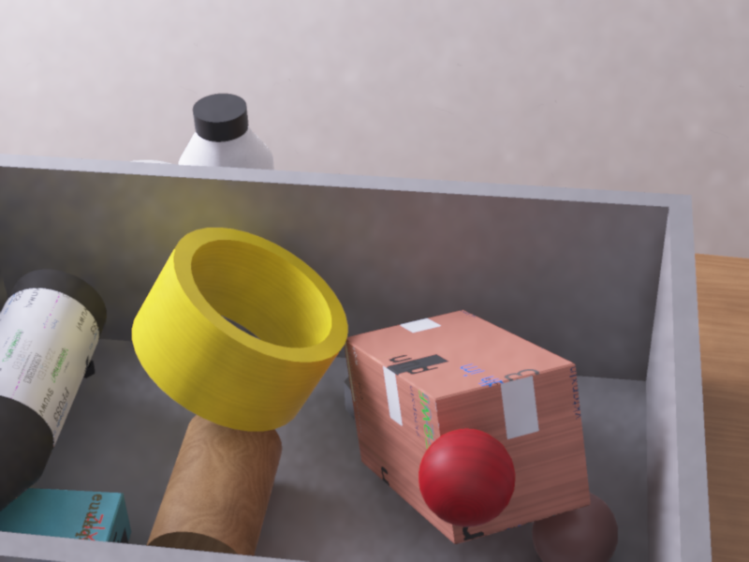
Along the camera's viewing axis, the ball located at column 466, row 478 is 543 millimeters out.
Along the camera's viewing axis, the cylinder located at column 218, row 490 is 629 millimeters out.
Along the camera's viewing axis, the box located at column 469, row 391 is 579 millimeters out.
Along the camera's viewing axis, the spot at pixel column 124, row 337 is 782 millimeters out.
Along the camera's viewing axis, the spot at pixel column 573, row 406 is 598 millimeters out.
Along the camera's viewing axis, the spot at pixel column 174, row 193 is 711 millimeters out.
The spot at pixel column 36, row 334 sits 667 millimeters from the camera.
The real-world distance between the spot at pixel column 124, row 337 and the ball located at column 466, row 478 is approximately 302 millimeters.
